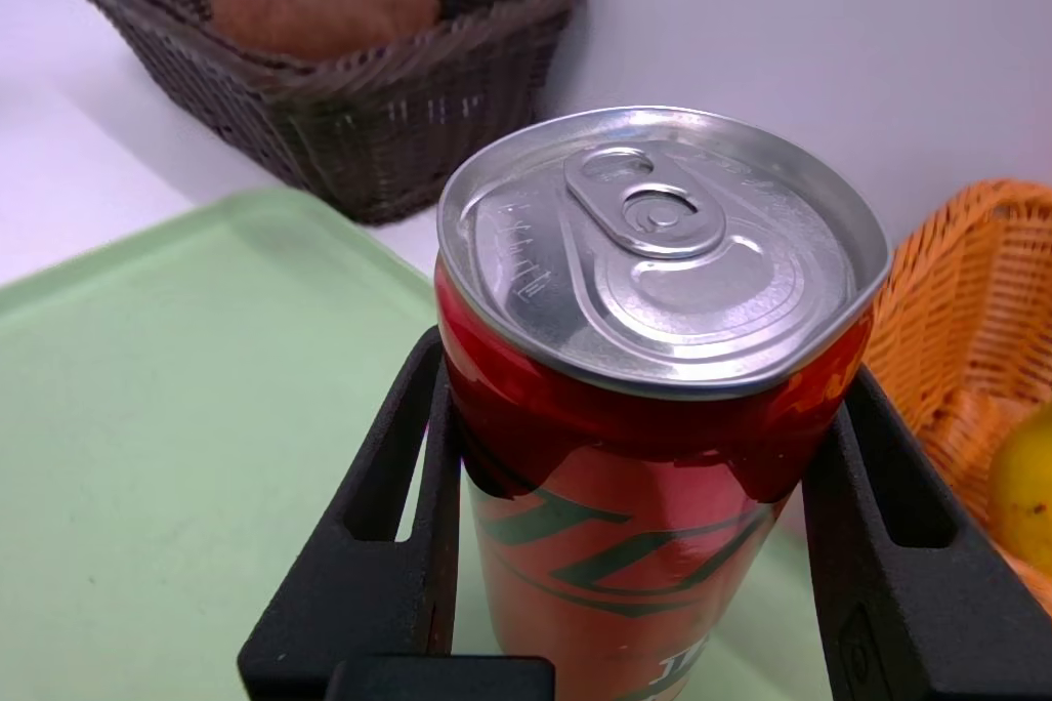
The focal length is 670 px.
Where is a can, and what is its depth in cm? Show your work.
Location: (666, 257)
Edge pixels: (439, 310), (793, 488)
Size in the image = sqrt((793 - 439)^2 + (488 - 310)^2) = 396 px
True size: about 5.9 cm
Depth = focal length * true size / size in the image = 670 * 5.9 / 396 = 10.0 cm
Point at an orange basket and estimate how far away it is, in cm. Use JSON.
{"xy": [1031, 265], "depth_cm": 27.2}
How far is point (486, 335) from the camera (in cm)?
8.7
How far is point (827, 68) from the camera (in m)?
0.306
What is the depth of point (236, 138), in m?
0.393
